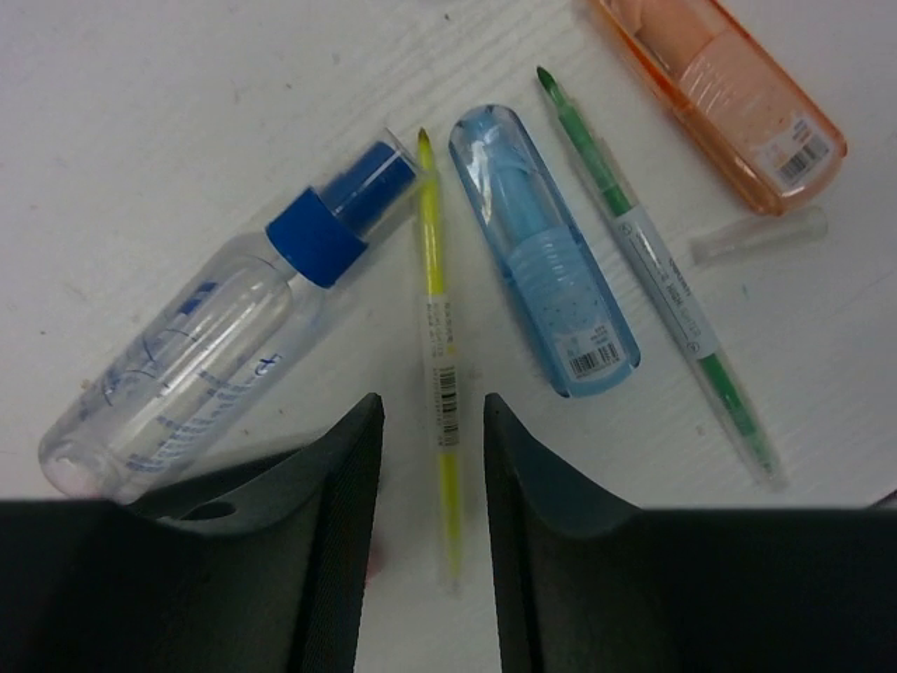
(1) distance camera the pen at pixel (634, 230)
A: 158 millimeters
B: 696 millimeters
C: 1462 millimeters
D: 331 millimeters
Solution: A
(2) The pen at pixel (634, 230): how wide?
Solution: 11 millimeters
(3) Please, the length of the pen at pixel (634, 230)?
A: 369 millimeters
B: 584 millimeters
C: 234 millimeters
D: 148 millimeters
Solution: D
